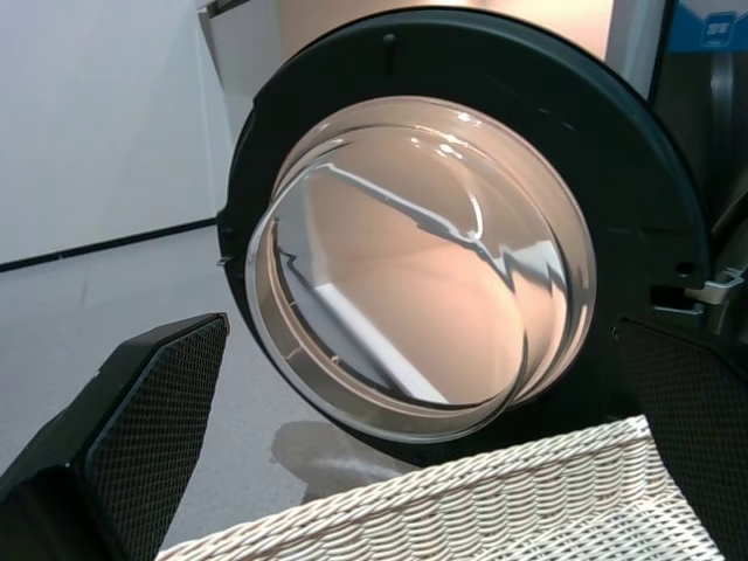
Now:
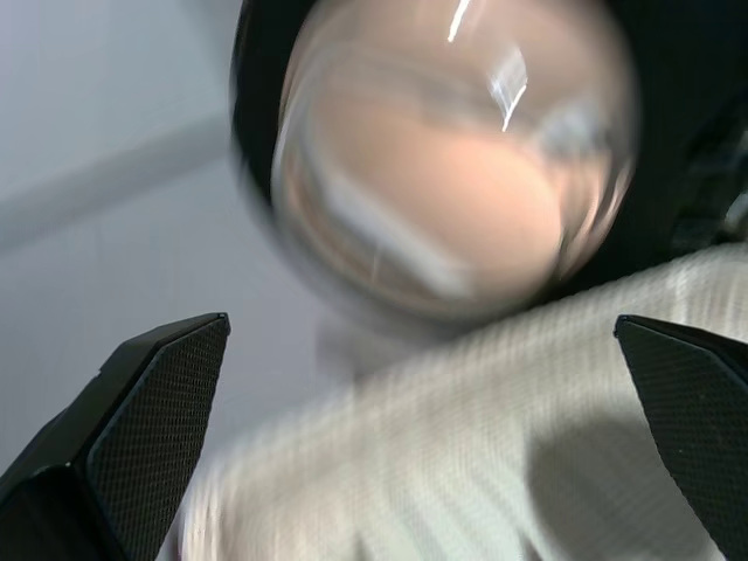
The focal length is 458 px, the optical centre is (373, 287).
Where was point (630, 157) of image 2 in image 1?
[589, 296]
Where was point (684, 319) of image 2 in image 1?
[640, 471]
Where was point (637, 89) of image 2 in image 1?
[595, 233]
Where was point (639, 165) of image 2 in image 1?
[598, 305]
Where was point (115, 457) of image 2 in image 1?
on the gripper
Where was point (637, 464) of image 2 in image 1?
out of view
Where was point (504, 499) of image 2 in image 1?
out of view
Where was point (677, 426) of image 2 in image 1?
on the gripper
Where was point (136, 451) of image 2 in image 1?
on the gripper
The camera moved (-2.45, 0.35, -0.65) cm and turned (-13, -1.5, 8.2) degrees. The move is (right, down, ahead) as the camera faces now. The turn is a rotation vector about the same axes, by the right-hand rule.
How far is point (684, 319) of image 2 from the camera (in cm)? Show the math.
Same point in image 1: (640, 471)
Lens distortion: small
Without the rotation = (640, 471) rotated by (13, 1.5, -8.2) degrees = (657, 323)
Shift in x = 657 - 684 = -27 px
Pixels from centre = 657 - 373 = 284 px
Depth = (focal length · move right - pixels from centre · move ahead) / shift = (458 · (-2.45) - 284 · (-0.65)) / (-27) = (-1122.1 - (-184.6)) / (-27) = -937.5 / (-27) = 34.7 cm
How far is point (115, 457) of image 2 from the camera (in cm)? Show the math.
Same point in image 1: it moves with the camera, so can't triangulate
Depth ≈ 6.6 cm
